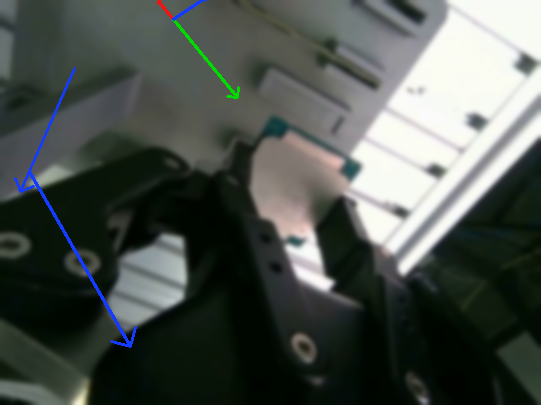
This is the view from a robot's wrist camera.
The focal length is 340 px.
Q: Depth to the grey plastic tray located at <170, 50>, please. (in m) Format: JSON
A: {"value_m": 0.198}
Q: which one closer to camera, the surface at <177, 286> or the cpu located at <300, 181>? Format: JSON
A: {"value": "cpu located at <300, 181>"}
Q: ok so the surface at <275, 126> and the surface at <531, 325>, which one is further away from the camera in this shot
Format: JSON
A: {"value": "surface at <531, 325>"}
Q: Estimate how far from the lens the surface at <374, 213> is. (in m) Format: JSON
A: {"value_m": 0.257}
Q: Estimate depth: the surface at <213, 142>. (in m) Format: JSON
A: {"value_m": 0.226}
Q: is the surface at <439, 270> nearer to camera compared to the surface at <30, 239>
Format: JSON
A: {"value": false}
